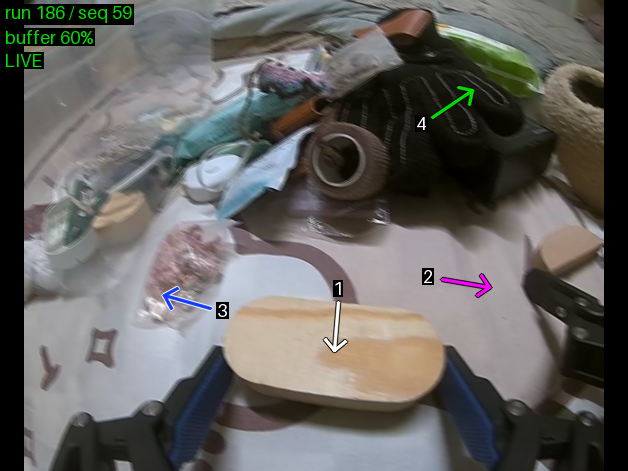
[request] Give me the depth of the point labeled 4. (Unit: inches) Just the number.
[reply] 5.6
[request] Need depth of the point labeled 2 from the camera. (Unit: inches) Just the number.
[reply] 5.1
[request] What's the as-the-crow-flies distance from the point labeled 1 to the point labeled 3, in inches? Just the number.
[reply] 4.1
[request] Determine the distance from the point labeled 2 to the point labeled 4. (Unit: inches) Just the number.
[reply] 4.9
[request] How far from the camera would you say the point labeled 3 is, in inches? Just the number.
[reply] 5.6
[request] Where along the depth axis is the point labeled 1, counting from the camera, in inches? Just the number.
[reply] 3.8
